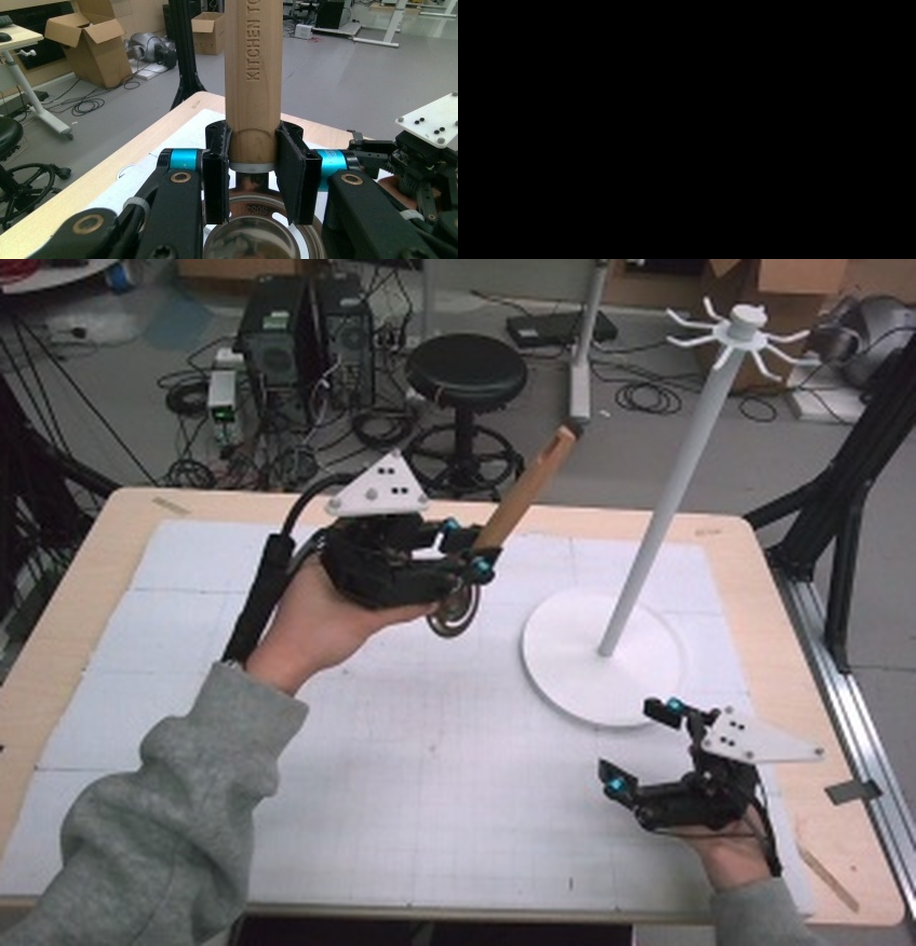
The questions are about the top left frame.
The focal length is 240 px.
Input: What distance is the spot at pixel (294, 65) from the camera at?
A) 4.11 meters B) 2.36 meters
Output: B)
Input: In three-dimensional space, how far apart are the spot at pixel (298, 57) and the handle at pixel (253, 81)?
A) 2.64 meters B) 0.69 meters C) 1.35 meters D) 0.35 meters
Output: A)
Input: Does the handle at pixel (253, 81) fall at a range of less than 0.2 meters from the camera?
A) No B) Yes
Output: B)
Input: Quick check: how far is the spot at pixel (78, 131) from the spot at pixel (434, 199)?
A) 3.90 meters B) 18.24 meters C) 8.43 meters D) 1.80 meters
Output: D)
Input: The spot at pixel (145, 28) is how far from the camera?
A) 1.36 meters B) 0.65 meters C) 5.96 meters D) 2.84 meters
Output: D)
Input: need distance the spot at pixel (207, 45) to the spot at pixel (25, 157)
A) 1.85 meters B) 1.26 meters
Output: A)
